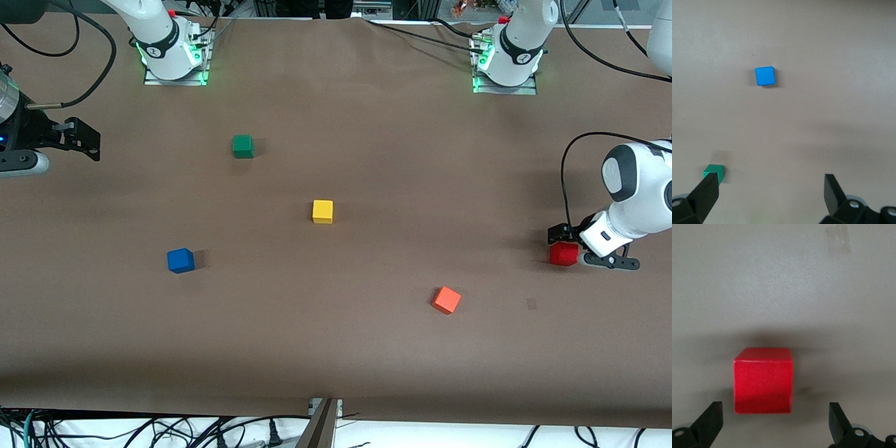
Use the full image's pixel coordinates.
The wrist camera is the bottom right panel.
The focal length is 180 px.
<question>The matte deep red cube at <763, 380> relative to the end effector axis, up/down, as seen from the wrist camera, in cm? Reply in plain English.</question>
<answer>I'd say 3.0 centimetres up.</answer>
<question>What's the horizontal offset of the matte deep red cube at <763, 380> from the tool tip in this view, in cm? Reply in plain English.</question>
<answer>0.9 centimetres to the left or so.</answer>
